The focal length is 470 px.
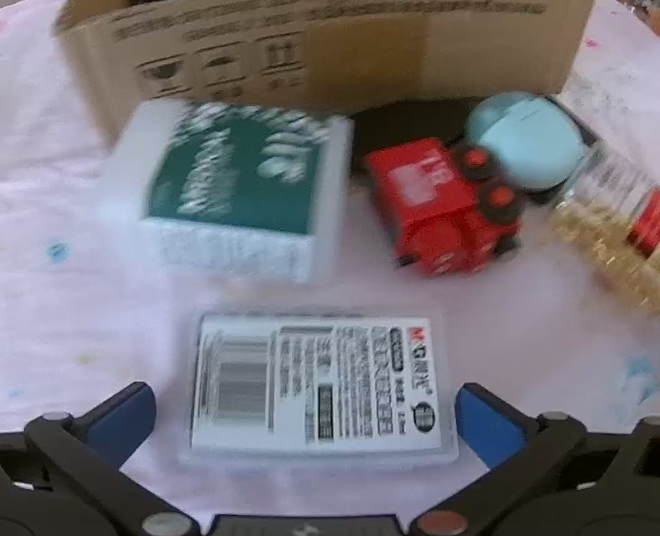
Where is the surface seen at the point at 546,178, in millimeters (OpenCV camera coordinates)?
(90, -37, 176)

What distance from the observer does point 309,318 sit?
162 millimetres

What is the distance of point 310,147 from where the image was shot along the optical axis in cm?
15.4

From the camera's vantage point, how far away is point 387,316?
16.2 cm

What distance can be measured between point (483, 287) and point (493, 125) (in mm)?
68

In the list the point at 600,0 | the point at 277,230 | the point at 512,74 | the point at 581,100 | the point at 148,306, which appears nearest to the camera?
the point at 277,230

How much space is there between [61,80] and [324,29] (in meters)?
0.180

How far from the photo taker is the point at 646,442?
74 millimetres

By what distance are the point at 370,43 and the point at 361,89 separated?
0.025m

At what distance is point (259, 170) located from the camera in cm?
14.7

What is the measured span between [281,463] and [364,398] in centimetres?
3.3

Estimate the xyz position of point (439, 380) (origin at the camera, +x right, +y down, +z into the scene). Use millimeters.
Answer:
(36, 37, 149)

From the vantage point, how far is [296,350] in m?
0.153

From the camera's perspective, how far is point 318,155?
15.3 cm

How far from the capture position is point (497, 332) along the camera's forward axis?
0.165 meters

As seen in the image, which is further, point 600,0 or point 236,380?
point 600,0

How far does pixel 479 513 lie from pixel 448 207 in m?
0.116

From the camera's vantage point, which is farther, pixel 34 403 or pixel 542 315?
pixel 542 315

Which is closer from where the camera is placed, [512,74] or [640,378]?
[640,378]

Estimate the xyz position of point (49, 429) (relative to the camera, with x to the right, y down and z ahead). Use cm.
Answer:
(-5.7, 3.3, 8.0)

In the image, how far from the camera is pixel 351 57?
18.8 centimetres

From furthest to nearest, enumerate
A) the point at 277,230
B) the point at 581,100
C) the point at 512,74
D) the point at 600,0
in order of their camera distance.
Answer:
1. the point at 600,0
2. the point at 581,100
3. the point at 512,74
4. the point at 277,230

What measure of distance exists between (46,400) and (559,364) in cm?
19.1
